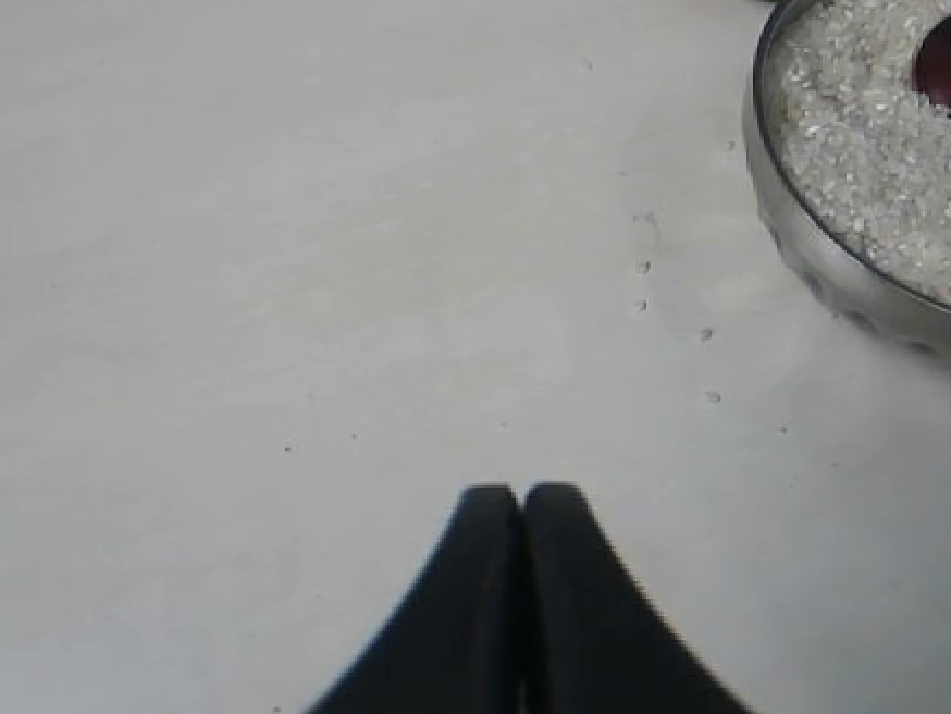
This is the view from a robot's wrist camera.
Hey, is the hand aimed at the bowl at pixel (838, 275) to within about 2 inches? No
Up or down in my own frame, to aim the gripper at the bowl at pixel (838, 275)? Down
